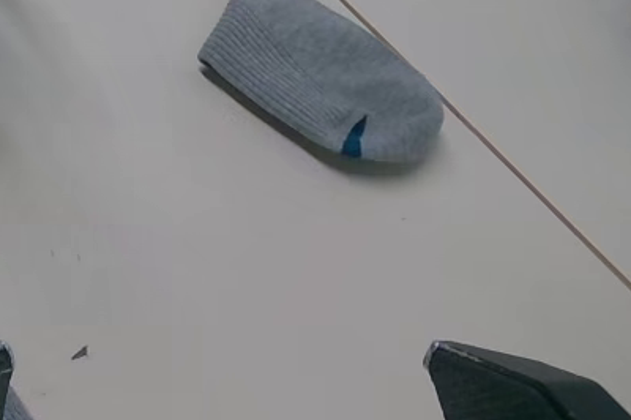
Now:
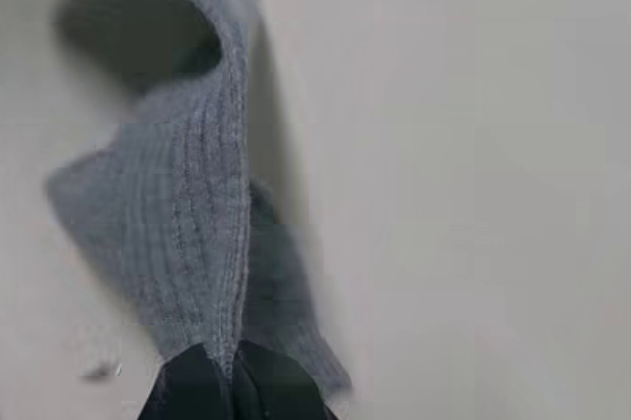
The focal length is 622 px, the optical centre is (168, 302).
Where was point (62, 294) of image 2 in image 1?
[41, 309]
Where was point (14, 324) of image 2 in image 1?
[11, 331]
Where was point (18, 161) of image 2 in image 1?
out of view
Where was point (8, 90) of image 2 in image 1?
out of view
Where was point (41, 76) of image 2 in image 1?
out of view
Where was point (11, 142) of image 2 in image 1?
out of view
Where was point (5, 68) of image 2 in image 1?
out of view
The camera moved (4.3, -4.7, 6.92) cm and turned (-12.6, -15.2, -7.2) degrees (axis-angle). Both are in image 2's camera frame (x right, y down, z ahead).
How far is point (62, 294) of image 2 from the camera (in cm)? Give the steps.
Same point in image 1: (41, 309)
Lens distortion: small
Corrected for the turn = (41, 309) rotated by (12.6, 15.2, 7.2) degrees = (216, 165)
Parallax in x = 216 - 62 = 154 px
Pixels from centre = 216 - 168 = 48 px
Depth = (focal length × move right - pixels from centre × move ahead) / parallax = (622 × 4.3 - 48 × 6.92) / 154 = (2674.6 - 332.16) / 154 = 2342.44 / 154 = 15.2 cm
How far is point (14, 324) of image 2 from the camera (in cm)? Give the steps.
Same point in image 1: (11, 331)
Lens distortion: small
Corrected for the turn = (11, 331) rotated by (12.6, 15.2, 7.2) degrees = (185, 184)
Parallax in x = 185 - 14 = 171 px
Pixels from centre = 185 - 168 = 17 px
Depth = (focal length × move right - pixels from centre × move ahead) / parallax = (622 × 4.3 - 17 × 6.92) / 171 = (2674.6 - 117.64) / 171 = 2556.96 / 171 = 15.0 cm
